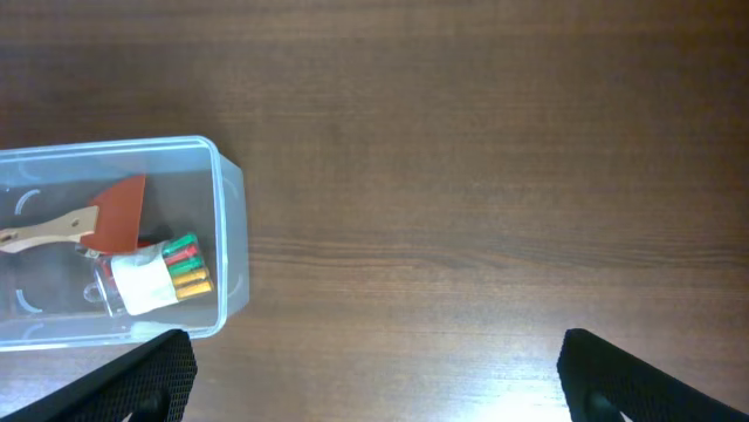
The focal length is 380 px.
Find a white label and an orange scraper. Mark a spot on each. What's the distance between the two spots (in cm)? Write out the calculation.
White label: at (138, 269), depth ≈ 39.6 cm
Orange scraper: at (102, 226), depth ≈ 42.0 cm
Difference in the image plane ≈ 7.1 cm
Depth difference = 42.0 − 39.6 = 2.4 cm
Total distance = √(difference in the image plane² + depth difference²) = √(7.1² + 2.4²) = 7.5 cm
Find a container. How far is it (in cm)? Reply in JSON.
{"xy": [53, 176], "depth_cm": 44.8}
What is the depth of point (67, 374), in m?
0.442
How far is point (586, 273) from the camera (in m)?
0.429
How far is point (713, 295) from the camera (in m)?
0.422
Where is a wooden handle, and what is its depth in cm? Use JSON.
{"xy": [68, 227], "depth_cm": 42.2}
